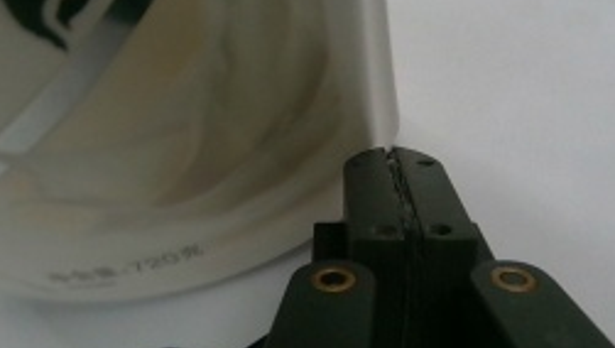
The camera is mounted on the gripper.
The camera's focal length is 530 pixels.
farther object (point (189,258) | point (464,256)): point (189,258)
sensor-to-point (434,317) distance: 77 millimetres
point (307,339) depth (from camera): 61 millimetres
